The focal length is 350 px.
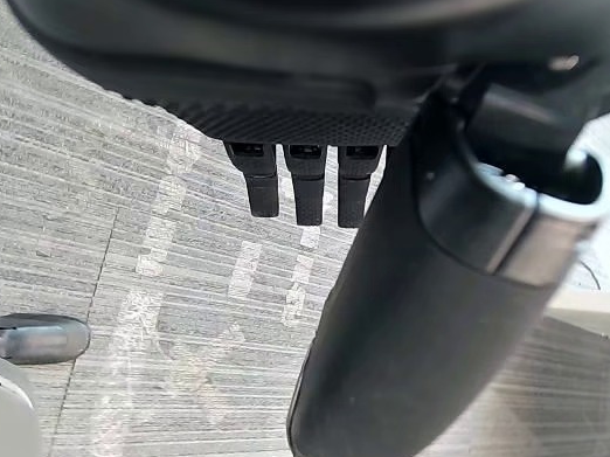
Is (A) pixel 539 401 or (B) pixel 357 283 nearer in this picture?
(B) pixel 357 283

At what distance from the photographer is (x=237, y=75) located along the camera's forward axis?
5.0 cm

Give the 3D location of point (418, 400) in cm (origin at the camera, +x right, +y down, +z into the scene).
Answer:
(2.0, 3.0, 5.8)

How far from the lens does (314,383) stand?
7.0 cm

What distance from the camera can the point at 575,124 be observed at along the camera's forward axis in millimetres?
48

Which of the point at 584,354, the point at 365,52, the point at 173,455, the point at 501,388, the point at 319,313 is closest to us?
the point at 365,52

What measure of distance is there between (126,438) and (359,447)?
0.629 m

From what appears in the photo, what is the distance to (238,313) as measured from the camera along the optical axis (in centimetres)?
65.5

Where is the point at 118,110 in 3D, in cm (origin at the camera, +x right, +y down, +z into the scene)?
(-28.4, -18.1, 57.4)

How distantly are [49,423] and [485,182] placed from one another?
2.176 ft

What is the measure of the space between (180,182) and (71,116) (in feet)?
0.553

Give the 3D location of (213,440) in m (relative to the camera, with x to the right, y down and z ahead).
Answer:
(-0.160, 0.371, 0.611)

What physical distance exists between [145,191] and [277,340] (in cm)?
35.8

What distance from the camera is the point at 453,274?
4.9cm

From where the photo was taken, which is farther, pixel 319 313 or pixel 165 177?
pixel 319 313

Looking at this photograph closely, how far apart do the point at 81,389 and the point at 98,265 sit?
0.600 ft

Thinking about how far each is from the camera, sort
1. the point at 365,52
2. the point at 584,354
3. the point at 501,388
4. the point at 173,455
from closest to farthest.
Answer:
1. the point at 365,52
2. the point at 173,455
3. the point at 501,388
4. the point at 584,354

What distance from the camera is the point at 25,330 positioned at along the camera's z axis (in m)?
0.487

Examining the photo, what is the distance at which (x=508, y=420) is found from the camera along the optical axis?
977mm

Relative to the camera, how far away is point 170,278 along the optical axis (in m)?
0.603

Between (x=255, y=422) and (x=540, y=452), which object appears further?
(x=540, y=452)

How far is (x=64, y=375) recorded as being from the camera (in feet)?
1.716

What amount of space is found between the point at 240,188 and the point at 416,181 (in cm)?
63.3
